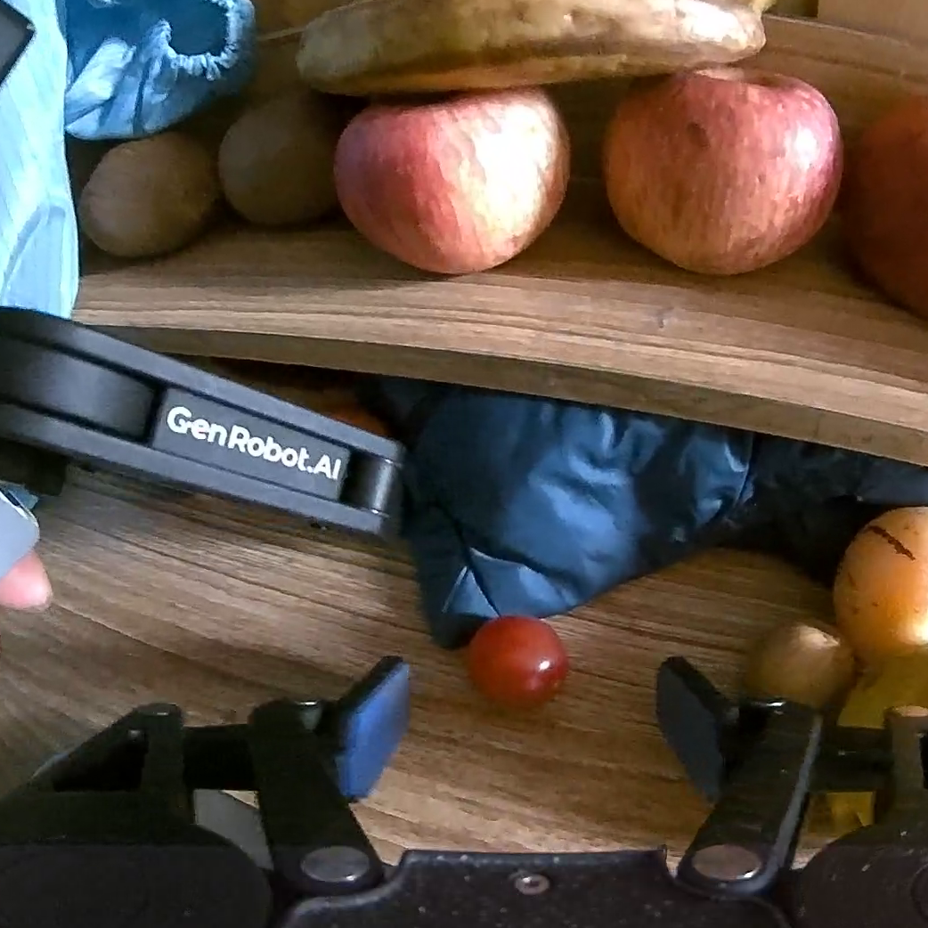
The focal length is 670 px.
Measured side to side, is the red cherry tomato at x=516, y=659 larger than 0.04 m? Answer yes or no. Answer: no
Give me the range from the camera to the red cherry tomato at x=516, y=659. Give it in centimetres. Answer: ~16.0 cm
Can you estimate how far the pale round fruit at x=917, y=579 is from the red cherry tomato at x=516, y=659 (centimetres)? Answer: ~10.1 cm
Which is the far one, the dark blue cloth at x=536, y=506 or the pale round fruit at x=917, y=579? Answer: the dark blue cloth
